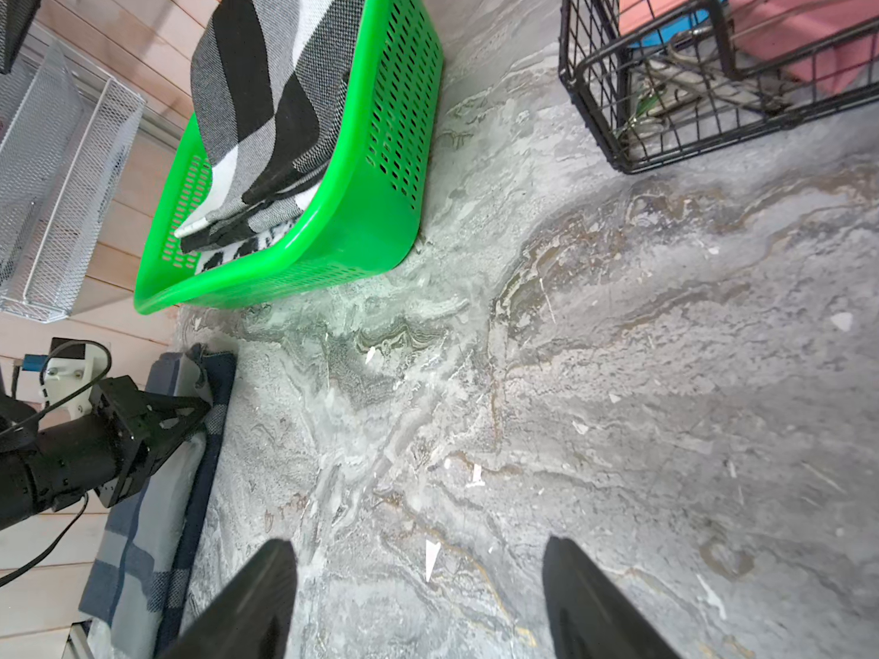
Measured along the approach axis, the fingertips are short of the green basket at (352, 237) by 7in.
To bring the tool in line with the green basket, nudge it left.
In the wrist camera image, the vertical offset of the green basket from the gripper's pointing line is 1in up.
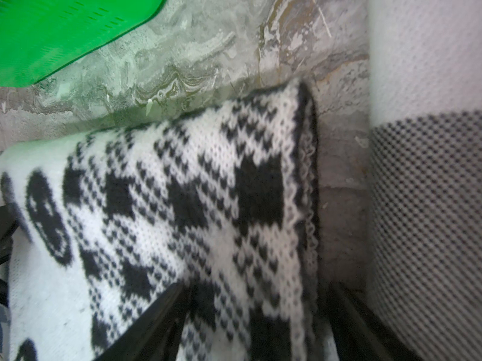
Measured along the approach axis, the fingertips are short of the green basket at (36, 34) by 5in.
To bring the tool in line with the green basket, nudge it left.
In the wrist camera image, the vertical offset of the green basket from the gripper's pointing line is 4in up.
